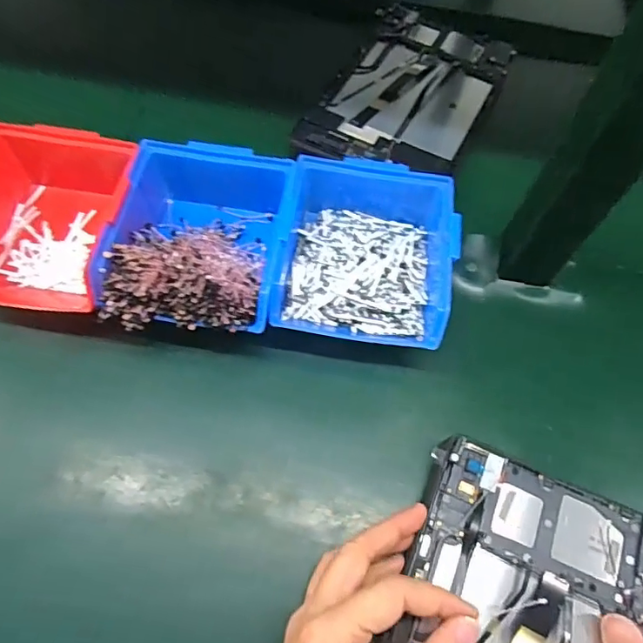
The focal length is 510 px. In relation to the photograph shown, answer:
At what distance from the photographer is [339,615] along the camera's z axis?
0.808 feet

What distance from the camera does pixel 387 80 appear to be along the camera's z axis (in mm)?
514

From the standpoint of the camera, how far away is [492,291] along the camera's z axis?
1.373 ft

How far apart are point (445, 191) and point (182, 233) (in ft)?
0.702

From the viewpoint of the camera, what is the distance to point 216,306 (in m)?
0.352

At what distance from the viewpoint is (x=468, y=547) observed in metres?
0.311

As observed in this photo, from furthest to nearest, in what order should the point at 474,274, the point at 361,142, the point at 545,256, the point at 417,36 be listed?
the point at 417,36 → the point at 361,142 → the point at 474,274 → the point at 545,256

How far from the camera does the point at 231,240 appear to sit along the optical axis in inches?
16.39

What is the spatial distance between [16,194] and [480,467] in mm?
419

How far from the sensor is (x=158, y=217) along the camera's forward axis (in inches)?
16.76

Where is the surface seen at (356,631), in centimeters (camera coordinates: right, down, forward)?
(1.7, 14.9, 24.5)

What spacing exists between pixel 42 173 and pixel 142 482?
290mm

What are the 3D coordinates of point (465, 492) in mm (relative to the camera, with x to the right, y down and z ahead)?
(92, 109, 324)

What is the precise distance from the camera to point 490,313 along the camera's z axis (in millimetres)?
414

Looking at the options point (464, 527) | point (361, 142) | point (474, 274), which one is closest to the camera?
point (464, 527)

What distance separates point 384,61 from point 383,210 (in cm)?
19.8

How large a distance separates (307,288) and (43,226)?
225 mm

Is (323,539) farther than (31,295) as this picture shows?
No

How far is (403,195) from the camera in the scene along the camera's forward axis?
0.431 metres

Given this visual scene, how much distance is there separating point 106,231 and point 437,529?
29.4 centimetres

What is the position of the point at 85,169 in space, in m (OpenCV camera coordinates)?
(-0.224, -0.145, 0.485)

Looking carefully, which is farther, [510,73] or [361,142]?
[510,73]

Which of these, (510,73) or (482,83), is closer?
(482,83)
